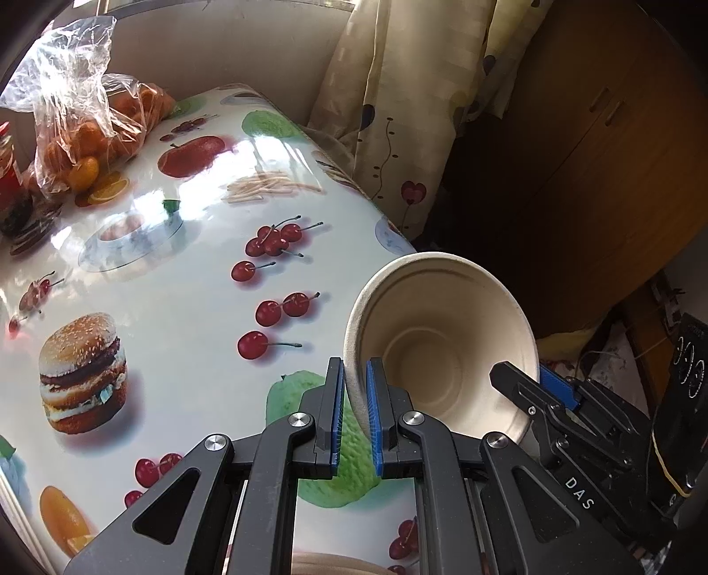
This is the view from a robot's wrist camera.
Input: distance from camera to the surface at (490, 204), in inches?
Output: 28.8 inches.
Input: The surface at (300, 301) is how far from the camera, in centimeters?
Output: 19.1 centimeters.
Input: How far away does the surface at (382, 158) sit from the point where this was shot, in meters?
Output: 0.384 meters.
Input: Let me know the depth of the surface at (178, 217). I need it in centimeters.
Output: 19.6 centimeters.
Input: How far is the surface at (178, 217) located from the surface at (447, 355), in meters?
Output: 0.245 meters.
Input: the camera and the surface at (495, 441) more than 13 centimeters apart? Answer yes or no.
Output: No.
